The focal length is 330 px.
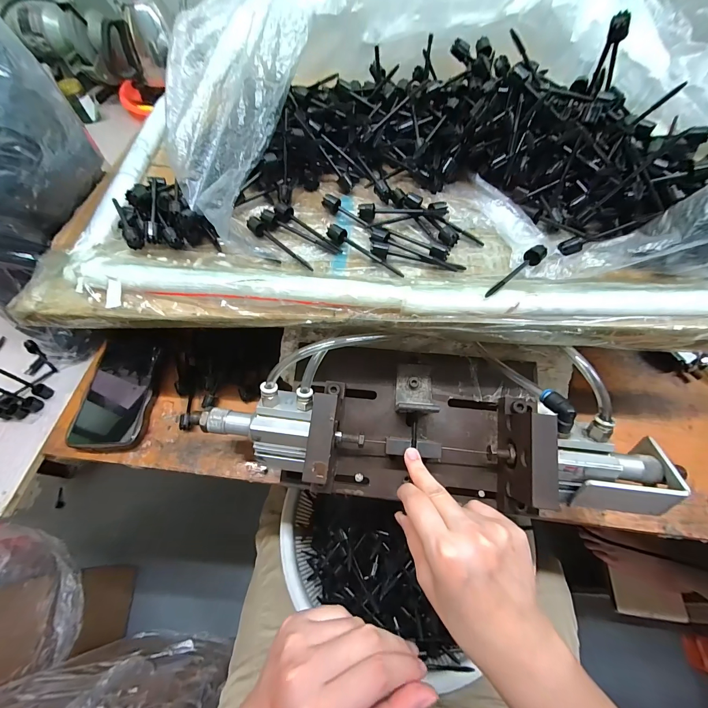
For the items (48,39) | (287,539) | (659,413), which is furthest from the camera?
(48,39)

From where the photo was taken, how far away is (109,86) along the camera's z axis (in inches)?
27.88

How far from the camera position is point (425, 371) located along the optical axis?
33.5cm

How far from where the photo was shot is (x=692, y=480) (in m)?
0.342

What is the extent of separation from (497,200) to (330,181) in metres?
0.177

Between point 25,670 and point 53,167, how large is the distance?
79.7cm

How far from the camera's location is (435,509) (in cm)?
23.1

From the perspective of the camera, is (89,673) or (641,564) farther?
(641,564)

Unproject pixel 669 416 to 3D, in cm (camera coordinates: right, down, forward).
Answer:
(35.8, 7.1, 37.0)

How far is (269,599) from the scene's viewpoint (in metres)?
0.483

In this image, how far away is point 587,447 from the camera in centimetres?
26.3

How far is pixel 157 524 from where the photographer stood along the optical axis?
3.780ft

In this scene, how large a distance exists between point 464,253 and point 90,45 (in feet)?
2.939

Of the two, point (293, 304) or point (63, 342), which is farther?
point (63, 342)

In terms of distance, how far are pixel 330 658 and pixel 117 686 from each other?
0.560 metres

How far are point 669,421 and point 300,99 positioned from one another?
540 mm

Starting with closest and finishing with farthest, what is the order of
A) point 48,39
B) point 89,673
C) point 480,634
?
1. point 480,634
2. point 89,673
3. point 48,39

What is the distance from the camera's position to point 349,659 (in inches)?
7.76

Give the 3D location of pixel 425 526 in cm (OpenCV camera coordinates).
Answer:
(4.8, 11.6, 22.0)

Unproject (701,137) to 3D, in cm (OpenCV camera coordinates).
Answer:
(32.7, -20.4, 30.7)

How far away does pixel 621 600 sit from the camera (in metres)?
0.720

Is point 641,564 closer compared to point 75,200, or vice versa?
point 75,200

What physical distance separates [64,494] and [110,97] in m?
1.108
